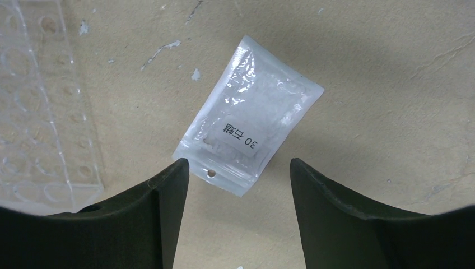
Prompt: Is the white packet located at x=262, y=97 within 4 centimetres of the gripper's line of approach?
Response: yep

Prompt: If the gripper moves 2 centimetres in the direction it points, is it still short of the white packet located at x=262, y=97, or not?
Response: yep

